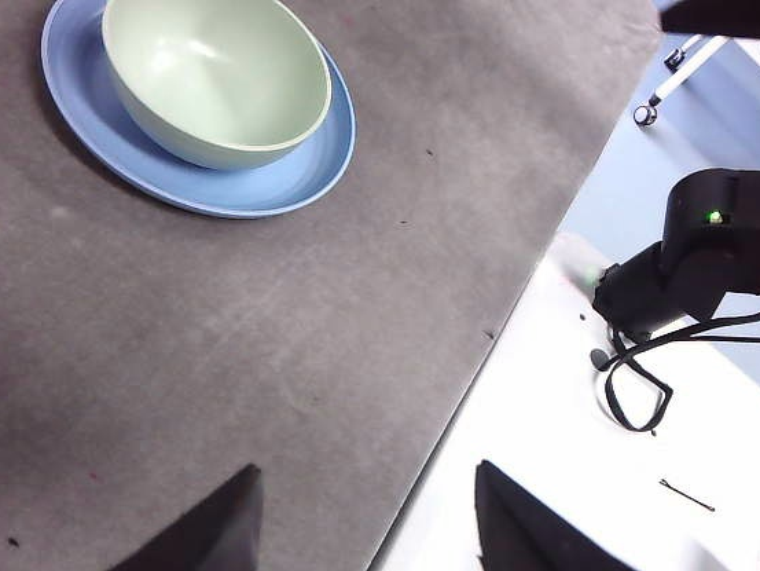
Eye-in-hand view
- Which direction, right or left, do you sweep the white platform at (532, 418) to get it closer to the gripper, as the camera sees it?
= left
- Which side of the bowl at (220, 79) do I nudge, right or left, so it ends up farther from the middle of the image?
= right
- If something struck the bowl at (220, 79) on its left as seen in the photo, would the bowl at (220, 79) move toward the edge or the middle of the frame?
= the middle
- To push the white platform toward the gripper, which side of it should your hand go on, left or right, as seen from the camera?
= right
